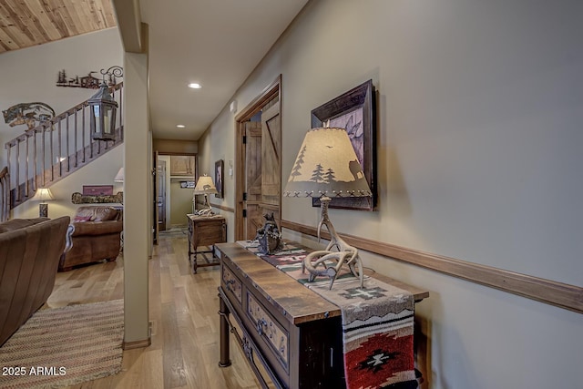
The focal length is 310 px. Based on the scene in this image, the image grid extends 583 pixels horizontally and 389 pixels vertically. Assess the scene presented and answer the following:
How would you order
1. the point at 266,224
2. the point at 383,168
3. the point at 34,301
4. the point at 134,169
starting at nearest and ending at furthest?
the point at 383,168 → the point at 266,224 → the point at 134,169 → the point at 34,301

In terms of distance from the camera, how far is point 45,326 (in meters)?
2.73

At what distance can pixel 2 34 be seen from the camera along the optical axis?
603 centimetres

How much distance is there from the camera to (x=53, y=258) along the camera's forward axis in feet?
10.1

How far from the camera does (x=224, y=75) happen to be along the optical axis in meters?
3.61

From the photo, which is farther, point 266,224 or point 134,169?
point 134,169

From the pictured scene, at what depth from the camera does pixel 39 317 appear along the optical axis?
2.92 m

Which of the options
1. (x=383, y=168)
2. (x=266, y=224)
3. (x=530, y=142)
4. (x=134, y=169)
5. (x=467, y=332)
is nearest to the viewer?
(x=530, y=142)

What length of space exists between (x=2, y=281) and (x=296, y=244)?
202cm

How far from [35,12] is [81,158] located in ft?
8.92

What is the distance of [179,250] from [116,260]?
114 cm

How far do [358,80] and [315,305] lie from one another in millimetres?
1175

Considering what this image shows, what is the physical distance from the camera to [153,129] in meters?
6.79

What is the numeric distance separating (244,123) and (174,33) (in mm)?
1713

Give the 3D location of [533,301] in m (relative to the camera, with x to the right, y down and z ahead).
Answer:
(0.67, 0.30, 0.87)

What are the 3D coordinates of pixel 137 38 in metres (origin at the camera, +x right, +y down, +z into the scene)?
(-1.06, -1.07, 2.15)

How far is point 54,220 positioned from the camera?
2.93m

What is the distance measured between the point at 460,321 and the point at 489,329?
103mm

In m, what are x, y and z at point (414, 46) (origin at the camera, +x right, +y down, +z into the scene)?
(0.50, -0.60, 1.26)

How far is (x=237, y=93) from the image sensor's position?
13.7 ft

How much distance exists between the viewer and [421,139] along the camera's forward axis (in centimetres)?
124

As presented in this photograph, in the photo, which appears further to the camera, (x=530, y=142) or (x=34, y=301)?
(x=34, y=301)

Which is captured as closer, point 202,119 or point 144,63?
point 144,63
